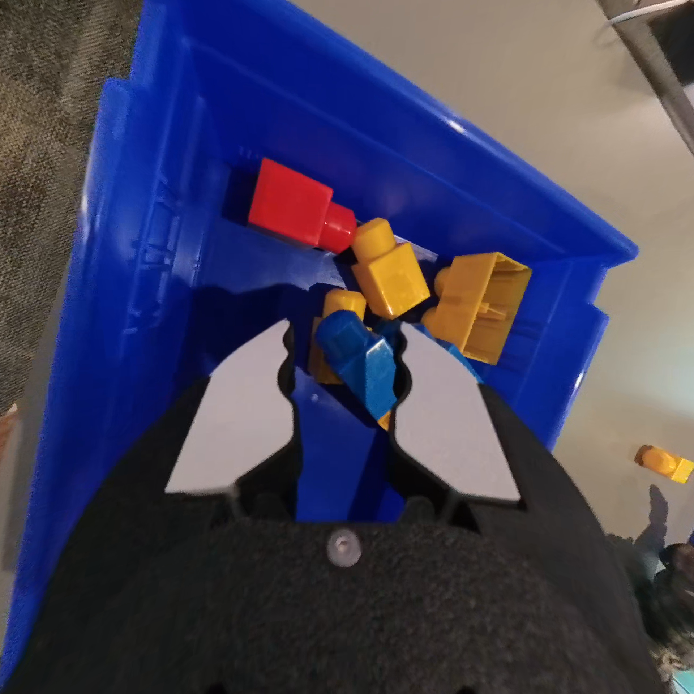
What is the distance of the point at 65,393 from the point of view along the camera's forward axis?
0.082 m

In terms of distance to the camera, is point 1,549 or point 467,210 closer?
point 467,210

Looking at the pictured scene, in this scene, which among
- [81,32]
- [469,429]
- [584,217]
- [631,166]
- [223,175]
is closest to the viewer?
[469,429]

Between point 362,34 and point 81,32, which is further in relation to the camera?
point 81,32

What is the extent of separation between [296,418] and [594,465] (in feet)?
1.489

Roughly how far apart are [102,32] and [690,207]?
1133 mm

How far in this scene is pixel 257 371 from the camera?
0.309 feet

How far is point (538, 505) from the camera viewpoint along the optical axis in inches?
2.38

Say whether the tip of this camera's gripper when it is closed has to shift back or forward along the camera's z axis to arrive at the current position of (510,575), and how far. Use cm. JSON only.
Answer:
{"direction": "back", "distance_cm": 9.7}

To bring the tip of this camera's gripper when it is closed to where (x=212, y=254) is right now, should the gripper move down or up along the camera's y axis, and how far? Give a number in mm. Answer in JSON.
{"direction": "up", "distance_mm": 45}

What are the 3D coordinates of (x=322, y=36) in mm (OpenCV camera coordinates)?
(-7, -85, 80)

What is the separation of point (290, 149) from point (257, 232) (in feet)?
0.185

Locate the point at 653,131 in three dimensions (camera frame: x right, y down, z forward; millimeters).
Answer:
(279, -196, 265)

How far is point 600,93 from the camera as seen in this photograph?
23.6 cm

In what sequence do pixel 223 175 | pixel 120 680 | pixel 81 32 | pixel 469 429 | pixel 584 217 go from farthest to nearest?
pixel 81 32 > pixel 223 175 > pixel 584 217 > pixel 469 429 > pixel 120 680

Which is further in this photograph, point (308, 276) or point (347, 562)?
point (308, 276)

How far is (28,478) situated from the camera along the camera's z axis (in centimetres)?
17.2

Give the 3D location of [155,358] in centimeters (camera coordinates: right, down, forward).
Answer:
(-9.2, 0.6, 14.0)

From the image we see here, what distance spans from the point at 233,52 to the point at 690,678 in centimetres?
128.0

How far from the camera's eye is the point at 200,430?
0.242ft

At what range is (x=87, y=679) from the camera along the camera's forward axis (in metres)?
0.036

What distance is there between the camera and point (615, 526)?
424 mm

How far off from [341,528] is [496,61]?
29.5cm

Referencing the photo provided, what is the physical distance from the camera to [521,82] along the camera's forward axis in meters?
0.212

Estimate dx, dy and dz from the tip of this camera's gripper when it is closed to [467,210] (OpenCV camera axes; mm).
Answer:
(61, -59, 3)

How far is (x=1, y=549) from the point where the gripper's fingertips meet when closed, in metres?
0.250

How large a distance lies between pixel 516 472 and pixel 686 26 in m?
0.432
